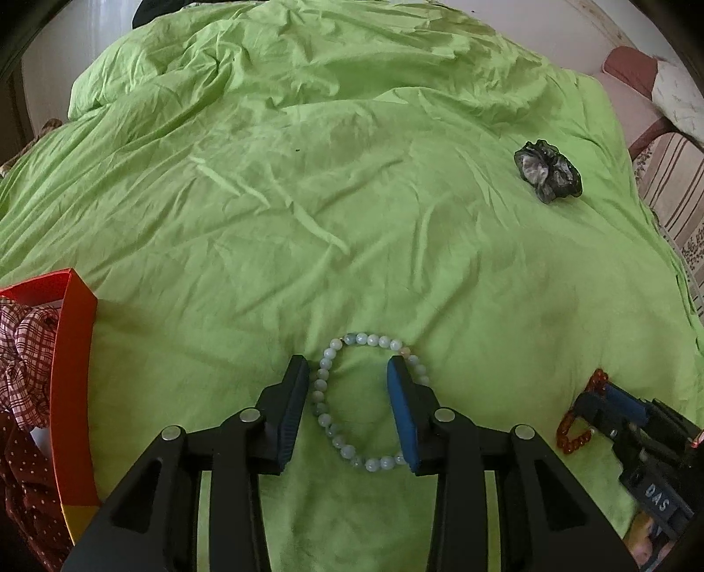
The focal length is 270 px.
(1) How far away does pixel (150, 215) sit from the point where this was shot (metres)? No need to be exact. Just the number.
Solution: 0.14
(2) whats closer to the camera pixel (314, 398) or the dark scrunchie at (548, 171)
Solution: pixel (314, 398)
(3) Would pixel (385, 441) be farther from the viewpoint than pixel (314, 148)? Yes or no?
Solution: No
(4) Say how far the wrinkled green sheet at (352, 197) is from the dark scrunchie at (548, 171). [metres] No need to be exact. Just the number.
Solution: 0.25
